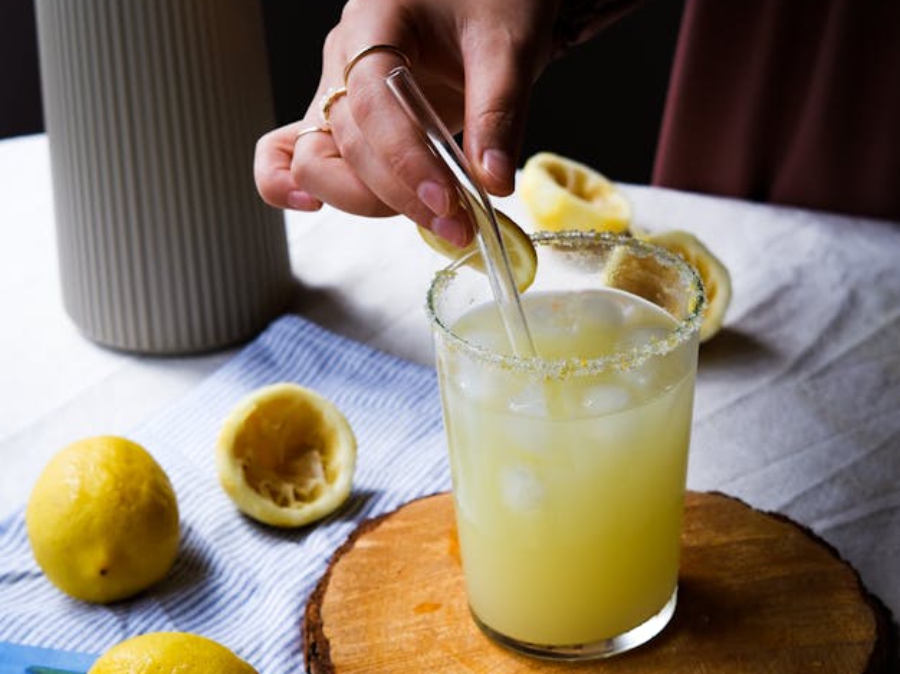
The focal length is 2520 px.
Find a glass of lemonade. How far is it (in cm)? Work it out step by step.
Location: (572, 443)
Edge pixels: (562, 657), (580, 233)
Apparent size = √((580 − 562)² + (657 − 233)²) = 424 px
True size ≈ 13.5 cm
Depth = focal length × true size ÷ apparent size = 2520 × 13.5 ÷ 424 = 80.2 cm
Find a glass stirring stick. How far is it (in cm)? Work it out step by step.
Location: (475, 207)
Edge pixels: (403, 65), (532, 352)
Apparent size = √((532 − 403)² + (352 − 65)²) = 315 px
True size ≈ 9.8 cm
Depth = focal length × true size ÷ apparent size = 2520 × 9.8 ÷ 315 = 78.4 cm
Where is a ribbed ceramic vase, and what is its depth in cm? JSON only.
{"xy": [153, 89], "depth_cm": 92.5}
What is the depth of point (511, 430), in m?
0.781
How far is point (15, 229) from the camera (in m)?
1.075
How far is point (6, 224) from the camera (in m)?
1.077
